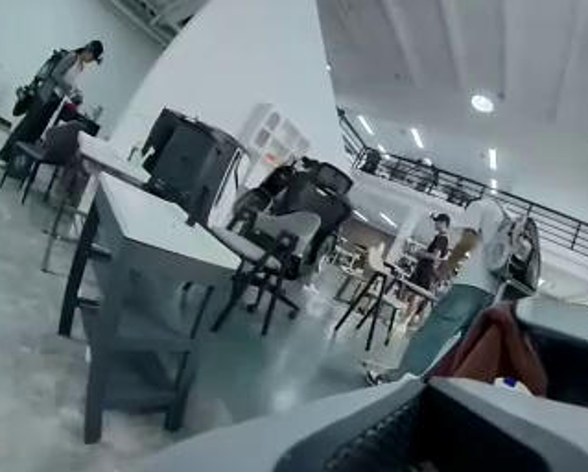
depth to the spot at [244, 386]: 1.120 metres
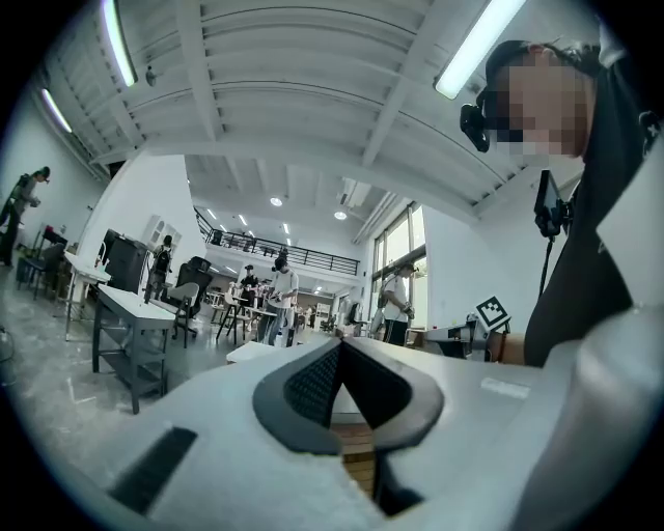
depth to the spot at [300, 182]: 6.085 metres
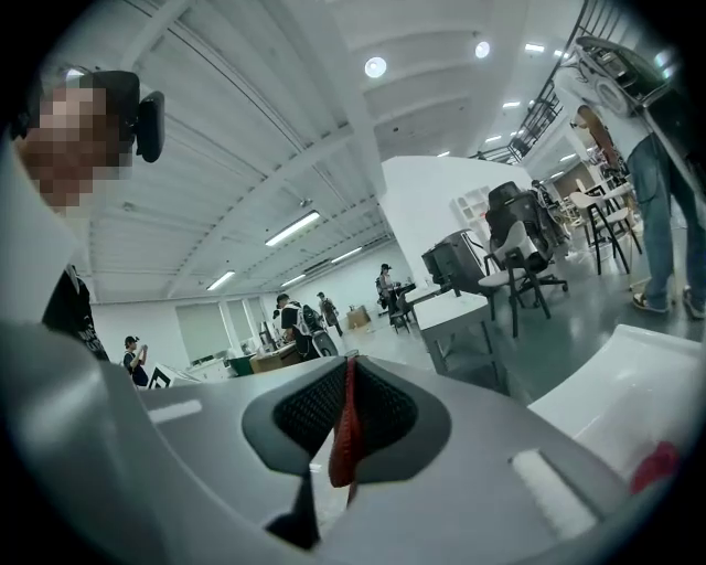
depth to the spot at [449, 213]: 3.156 metres
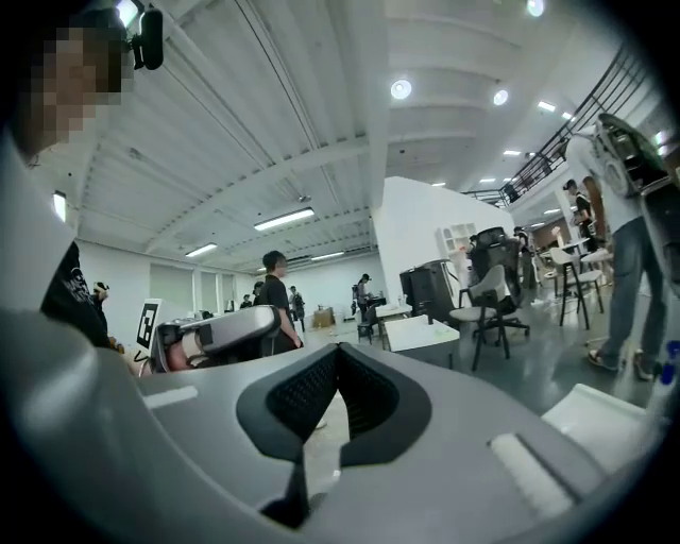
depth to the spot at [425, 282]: 2.316 metres
